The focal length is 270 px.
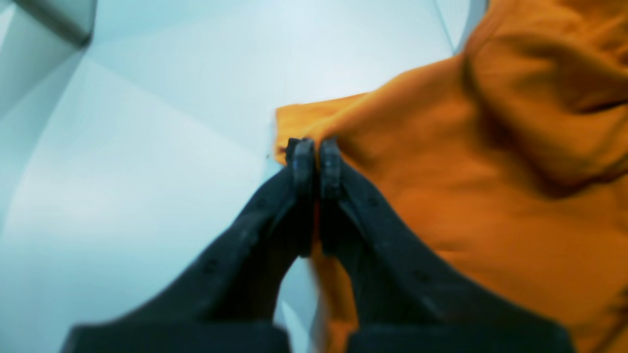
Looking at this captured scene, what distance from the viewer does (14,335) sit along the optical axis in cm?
20.2

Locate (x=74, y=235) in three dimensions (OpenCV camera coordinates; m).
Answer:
(-0.204, 0.047, 0.219)

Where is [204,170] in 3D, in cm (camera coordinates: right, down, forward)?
(-9.2, -0.7, 21.3)

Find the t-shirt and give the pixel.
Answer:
[491,171]

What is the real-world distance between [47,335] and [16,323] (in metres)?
0.033

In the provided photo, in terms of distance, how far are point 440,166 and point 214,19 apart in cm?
25.0

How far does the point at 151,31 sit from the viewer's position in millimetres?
272

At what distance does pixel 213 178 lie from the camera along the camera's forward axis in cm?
21.0

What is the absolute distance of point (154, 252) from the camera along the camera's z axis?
20.2 centimetres

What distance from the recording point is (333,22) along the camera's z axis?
0.229 m

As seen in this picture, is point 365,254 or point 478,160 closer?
point 365,254

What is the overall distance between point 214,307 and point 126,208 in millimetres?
214

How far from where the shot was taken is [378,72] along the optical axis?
0.682ft

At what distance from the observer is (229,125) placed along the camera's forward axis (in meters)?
0.221

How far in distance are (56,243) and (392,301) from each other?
28.7 centimetres

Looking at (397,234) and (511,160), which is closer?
(397,234)

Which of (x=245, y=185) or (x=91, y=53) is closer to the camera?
(x=245, y=185)

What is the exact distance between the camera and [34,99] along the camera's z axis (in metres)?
0.276
